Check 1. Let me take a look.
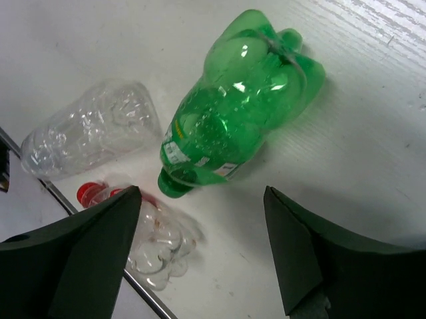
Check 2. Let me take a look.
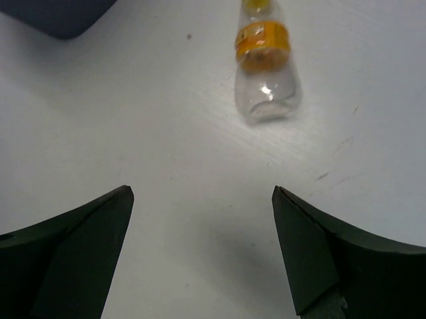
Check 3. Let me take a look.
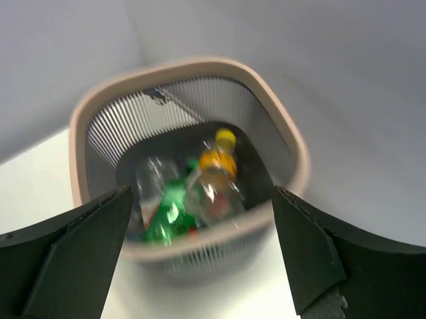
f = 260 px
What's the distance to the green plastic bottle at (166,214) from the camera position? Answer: 38.8 centimeters
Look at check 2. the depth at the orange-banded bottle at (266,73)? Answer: 29.4 centimeters
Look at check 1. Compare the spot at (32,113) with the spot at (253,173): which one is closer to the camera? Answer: the spot at (253,173)
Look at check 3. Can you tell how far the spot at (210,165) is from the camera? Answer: 44.5 centimeters
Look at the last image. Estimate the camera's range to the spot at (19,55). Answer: 60.4 centimeters
